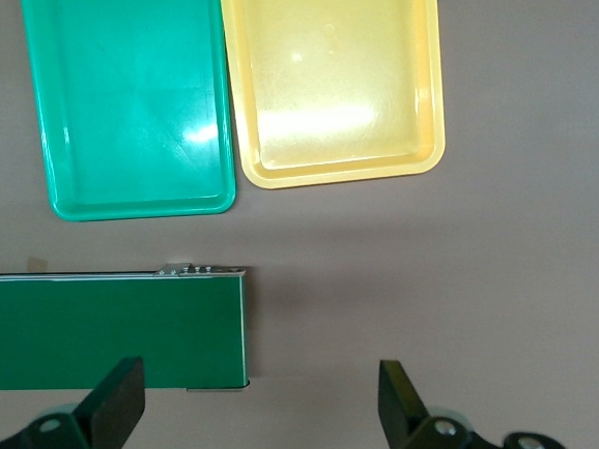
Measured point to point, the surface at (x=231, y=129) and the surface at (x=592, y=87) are 19.0 inches apart.
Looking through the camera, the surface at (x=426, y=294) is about 22.5 inches away.
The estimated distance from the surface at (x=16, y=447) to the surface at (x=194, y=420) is 22.0 inches.
